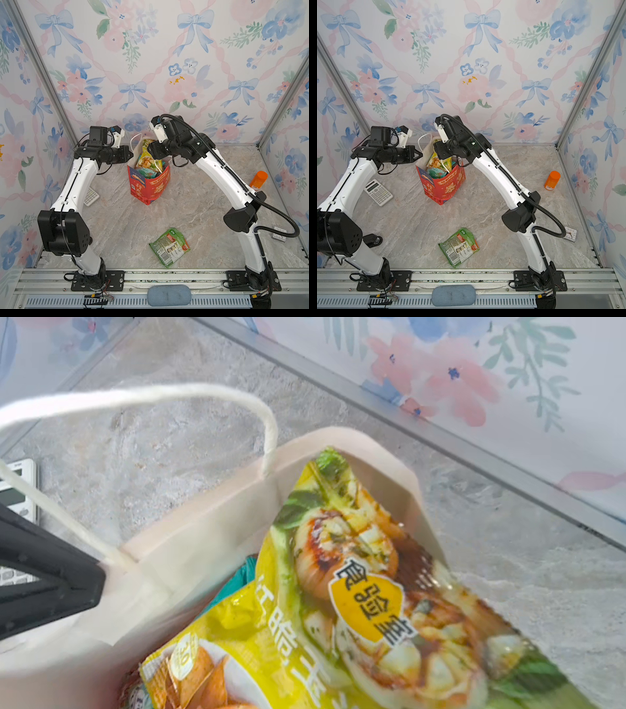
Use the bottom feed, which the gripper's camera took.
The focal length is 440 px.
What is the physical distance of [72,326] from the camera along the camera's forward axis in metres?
0.58

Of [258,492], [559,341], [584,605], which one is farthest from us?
[584,605]

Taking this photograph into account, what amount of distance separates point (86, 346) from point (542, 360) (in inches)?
22.55

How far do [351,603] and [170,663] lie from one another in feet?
0.28

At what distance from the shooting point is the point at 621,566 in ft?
1.44

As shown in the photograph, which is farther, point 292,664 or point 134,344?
point 134,344

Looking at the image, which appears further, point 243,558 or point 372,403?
point 372,403

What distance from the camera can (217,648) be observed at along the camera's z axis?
0.17m

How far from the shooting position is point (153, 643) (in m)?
0.21

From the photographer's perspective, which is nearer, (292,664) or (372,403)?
(292,664)

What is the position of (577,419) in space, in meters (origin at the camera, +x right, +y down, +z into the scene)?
(0.234, -0.079, 0.427)

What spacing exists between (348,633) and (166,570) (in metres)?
0.09

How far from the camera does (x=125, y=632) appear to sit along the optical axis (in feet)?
0.63

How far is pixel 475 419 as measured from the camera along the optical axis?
48.9 cm

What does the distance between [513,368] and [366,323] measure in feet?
0.50

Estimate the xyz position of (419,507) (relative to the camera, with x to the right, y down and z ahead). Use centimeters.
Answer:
(3.9, -0.2, 17.3)

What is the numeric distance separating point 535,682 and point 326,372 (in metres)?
0.48

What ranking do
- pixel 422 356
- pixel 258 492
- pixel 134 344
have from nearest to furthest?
pixel 258 492 < pixel 422 356 < pixel 134 344

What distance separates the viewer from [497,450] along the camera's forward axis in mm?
500

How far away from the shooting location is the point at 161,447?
49.6 cm

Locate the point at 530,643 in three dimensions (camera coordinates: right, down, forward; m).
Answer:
(0.060, 0.035, 0.131)

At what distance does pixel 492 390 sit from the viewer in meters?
0.46

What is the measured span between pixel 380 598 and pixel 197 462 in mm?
384
